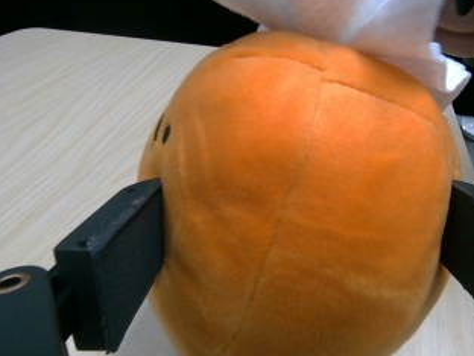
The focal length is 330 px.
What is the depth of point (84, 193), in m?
0.224
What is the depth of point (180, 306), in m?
0.079
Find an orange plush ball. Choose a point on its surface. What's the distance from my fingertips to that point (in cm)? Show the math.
Where the fingertips would meet: at (299, 195), depth ≈ 11.4 cm
Orange plush ball: at (298, 195), depth ≈ 6.8 cm
Forward = object depth - fingertip depth = 6.8 - 11.4 = -4.6 cm
Right of the fingertips ≈ -0.4 cm
Down from the fingertips ≈ -0.3 cm
Straight-line distance = √(forward² + right² + down²) = √((-4.6)² + (-0.4)² + (-0.3)²) = 4.6 cm
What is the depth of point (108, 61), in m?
0.399
